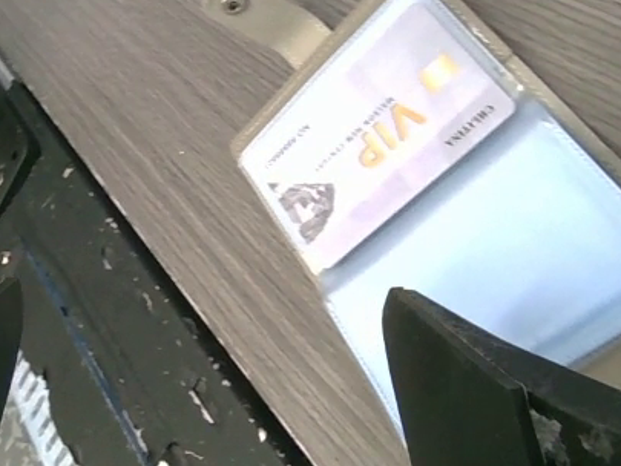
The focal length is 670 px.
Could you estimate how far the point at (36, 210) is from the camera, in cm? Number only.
38.0
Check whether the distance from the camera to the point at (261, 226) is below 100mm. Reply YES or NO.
NO
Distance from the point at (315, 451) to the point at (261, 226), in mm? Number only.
92
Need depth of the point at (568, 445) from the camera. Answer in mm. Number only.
80
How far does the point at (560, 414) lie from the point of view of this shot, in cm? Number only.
8.3
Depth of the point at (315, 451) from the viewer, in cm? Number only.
24.9
